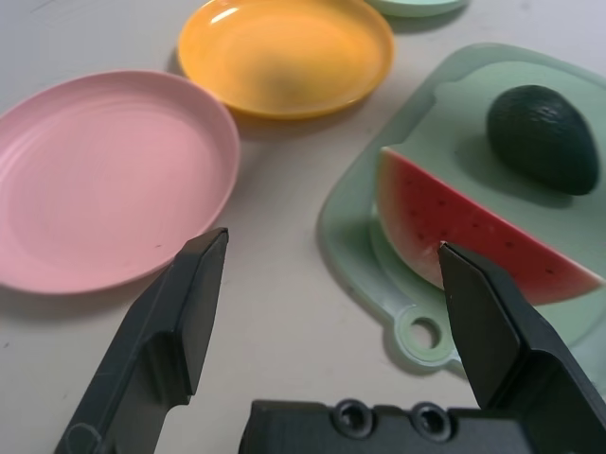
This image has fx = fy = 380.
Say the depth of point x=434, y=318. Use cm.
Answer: 21.5
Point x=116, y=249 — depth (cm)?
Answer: 24.4
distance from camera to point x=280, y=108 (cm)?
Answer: 31.2
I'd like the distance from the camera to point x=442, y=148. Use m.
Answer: 0.301
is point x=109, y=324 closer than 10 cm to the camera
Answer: Nope
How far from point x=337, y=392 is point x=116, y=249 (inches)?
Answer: 6.5
